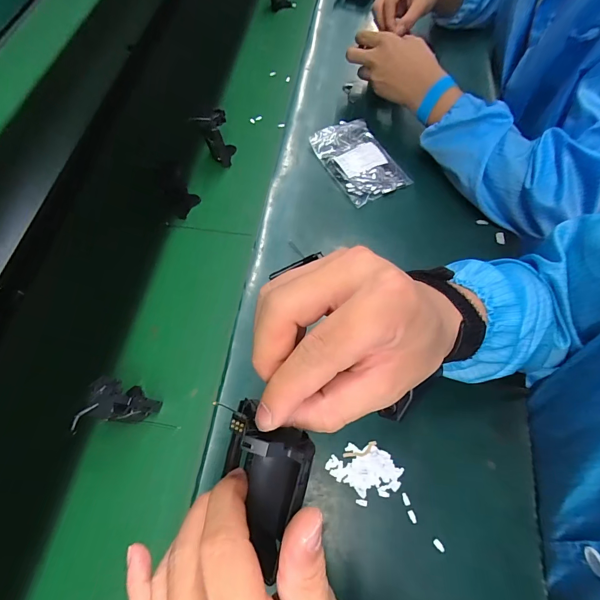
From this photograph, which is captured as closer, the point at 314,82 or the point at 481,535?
the point at 481,535

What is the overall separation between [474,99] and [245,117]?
0.358m

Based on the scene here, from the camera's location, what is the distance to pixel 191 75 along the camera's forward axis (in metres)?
1.033

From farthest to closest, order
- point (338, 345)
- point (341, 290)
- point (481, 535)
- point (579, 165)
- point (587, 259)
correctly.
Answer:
point (579, 165) > point (481, 535) > point (587, 259) > point (341, 290) > point (338, 345)

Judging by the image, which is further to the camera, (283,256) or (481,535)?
(283,256)

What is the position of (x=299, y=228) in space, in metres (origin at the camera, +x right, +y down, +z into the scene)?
(-0.002, -0.101, 0.500)

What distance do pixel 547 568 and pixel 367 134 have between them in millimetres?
567

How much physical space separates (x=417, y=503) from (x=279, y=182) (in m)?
0.441

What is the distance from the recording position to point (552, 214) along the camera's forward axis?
43.6cm

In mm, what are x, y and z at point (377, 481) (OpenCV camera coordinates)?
(78, 184, 362)

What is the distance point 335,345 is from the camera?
0.154 meters

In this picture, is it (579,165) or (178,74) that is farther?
(178,74)

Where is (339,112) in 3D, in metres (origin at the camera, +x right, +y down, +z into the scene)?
(0.066, -0.312, 0.595)

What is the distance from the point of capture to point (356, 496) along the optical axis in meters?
0.357

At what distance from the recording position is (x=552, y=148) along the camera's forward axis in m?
0.421

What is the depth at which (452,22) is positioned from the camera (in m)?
0.632

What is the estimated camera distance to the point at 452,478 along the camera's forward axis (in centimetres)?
36.4

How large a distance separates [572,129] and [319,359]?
1.464ft

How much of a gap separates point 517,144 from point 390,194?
0.534 feet

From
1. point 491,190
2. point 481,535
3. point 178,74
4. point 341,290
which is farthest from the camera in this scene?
point 178,74

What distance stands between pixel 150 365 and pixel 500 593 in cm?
41.7

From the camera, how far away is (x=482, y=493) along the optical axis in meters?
0.358

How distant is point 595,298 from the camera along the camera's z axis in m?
0.292
